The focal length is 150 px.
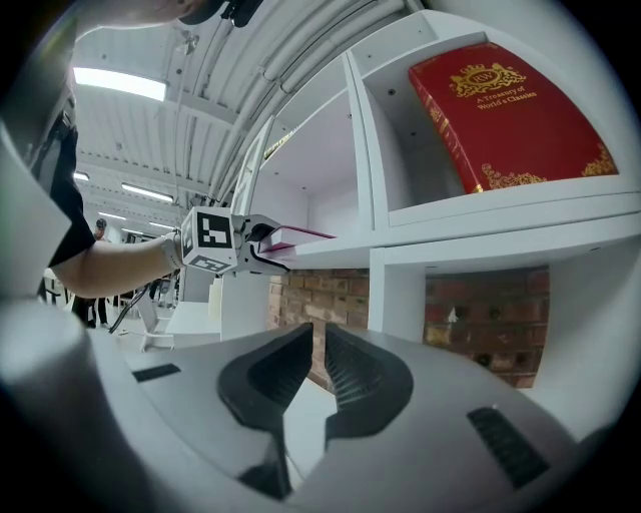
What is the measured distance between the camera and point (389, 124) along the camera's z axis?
0.228 m

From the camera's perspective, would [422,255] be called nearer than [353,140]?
Yes

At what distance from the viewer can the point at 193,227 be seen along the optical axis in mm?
169

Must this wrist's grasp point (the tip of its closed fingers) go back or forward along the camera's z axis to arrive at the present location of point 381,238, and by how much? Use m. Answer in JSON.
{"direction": "forward", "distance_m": 0.030}

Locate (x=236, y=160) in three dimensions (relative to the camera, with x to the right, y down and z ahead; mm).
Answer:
(-992, -1090, 1536)

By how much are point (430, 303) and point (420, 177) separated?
0.320 m

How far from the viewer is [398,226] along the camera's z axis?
0.414ft

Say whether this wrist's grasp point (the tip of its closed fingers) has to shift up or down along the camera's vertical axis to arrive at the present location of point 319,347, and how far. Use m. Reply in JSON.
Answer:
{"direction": "down", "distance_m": 0.333}

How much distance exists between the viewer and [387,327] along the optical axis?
0.128 metres

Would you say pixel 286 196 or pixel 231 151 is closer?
pixel 286 196

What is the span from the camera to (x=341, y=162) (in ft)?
1.416

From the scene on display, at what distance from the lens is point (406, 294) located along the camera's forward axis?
173 mm

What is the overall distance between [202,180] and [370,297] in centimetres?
361.0

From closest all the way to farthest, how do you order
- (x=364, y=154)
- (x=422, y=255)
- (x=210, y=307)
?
(x=422, y=255) < (x=364, y=154) < (x=210, y=307)

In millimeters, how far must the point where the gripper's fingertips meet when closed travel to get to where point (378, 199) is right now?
130

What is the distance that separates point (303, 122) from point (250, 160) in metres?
0.449

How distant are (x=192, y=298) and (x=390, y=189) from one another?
2896 mm

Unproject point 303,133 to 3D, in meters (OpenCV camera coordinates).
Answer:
(-0.040, -0.302, 0.332)

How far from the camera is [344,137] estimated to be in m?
0.337

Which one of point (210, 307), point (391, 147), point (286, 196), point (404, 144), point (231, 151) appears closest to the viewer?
point (391, 147)

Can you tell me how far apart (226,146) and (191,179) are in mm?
1931

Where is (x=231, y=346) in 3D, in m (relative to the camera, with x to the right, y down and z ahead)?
(-0.046, 0.050, 0.066)

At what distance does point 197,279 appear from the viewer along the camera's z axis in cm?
207.3

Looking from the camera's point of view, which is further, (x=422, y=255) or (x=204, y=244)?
(x=204, y=244)

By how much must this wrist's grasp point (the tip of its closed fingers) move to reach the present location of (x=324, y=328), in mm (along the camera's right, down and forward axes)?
(25, 247, 449)

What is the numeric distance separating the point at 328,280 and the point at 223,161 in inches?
76.85

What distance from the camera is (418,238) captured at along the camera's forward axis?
0.369 feet
